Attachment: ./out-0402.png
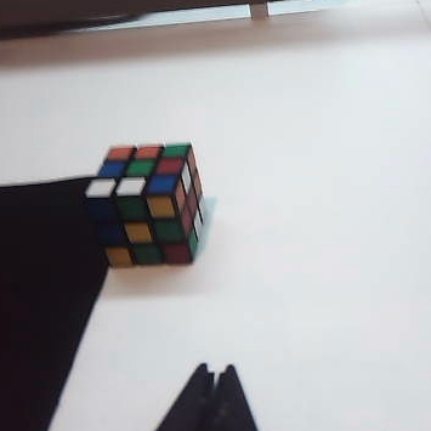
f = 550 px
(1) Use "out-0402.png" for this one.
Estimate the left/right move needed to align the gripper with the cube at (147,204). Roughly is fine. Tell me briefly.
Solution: Probably 69 mm left.
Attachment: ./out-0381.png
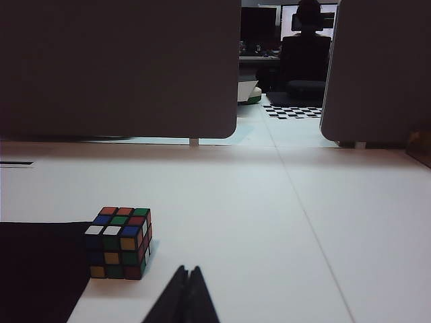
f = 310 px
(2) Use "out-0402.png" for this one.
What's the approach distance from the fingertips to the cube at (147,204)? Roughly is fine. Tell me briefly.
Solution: Approx. 209 mm.
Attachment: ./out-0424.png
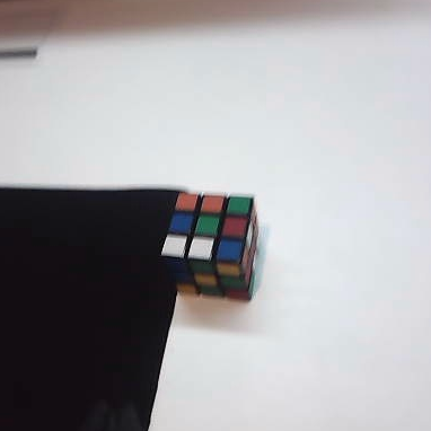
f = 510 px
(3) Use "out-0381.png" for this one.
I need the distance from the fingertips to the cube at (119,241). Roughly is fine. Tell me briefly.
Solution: Close to 249 mm.
